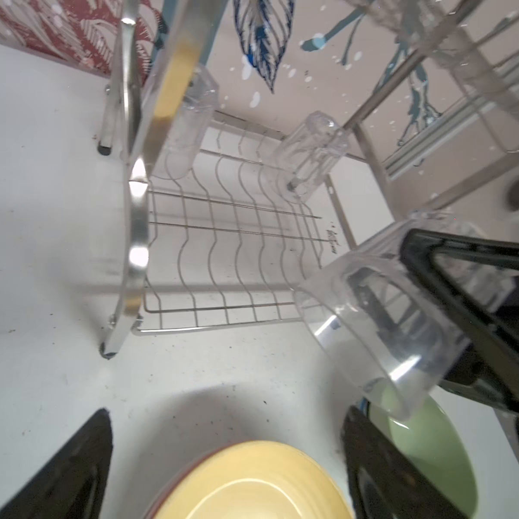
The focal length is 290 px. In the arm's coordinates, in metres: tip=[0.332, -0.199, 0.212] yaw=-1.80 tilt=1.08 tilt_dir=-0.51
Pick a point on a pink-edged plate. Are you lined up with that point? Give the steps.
Pink-edged plate: pixel (262, 485)
Going straight down, the gripper lands at: (110, 436)
Offset right in the picture ≈ 0.120 m
Offset up in the picture ≈ -0.033 m
Picture right, in the arm's axes = (cos(yaw), sin(yaw)) = (cos(-1.80), sin(-1.80)) = (-0.227, -0.974)
Picture up, in the arm's axes = (-sin(yaw), cos(yaw)) = (0.974, -0.227)
Move = offset right × picture right + offset up × picture up = 0.120 × (-0.227, -0.974) + (-0.033) × (0.974, -0.227) = (-0.059, -0.109) m
Target = tip + move = (0.332, -0.199) + (-0.059, -0.109) = (0.273, -0.308) m
Distance to move = √((-0.059)² + (-0.109)²) = 0.124 m
Lined up (within 0.02 m)? 0.124 ≥ 0.02, so no
